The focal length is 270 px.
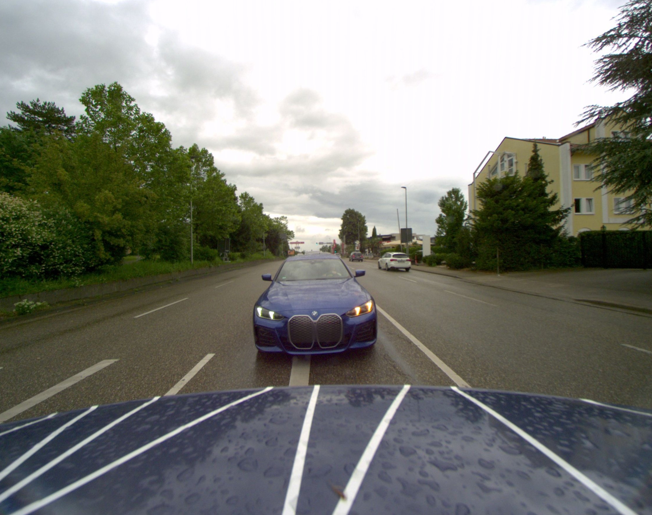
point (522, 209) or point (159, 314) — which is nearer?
point (159, 314)

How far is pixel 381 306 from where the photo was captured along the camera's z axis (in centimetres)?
773

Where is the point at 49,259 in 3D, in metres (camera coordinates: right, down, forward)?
(-9.66, 0.06, 8.98)

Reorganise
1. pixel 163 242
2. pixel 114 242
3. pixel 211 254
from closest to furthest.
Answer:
pixel 114 242, pixel 163 242, pixel 211 254

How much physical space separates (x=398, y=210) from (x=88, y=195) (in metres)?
31.1

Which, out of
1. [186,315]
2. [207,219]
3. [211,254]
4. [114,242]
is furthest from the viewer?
[207,219]

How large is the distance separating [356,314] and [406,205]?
95.2 feet

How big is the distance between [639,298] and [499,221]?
7993 mm

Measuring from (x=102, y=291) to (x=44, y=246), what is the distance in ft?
8.68

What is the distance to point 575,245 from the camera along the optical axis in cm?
1608

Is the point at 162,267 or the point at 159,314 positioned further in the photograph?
the point at 162,267

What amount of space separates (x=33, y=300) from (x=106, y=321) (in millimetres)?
3125

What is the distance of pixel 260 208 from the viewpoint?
43523 millimetres

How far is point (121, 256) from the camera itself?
1302 cm

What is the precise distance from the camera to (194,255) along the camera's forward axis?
2138cm

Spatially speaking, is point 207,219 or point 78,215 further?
point 207,219

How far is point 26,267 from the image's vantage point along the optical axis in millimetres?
8717

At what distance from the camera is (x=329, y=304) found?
3.77 meters

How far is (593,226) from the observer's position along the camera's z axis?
2555 cm

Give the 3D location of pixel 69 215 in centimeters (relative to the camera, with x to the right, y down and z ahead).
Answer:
(-976, -159, 977)

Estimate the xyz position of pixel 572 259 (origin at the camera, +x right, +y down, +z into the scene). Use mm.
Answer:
(14274, 77, 15964)

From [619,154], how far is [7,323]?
771 inches

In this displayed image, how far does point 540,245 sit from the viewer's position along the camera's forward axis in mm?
16209
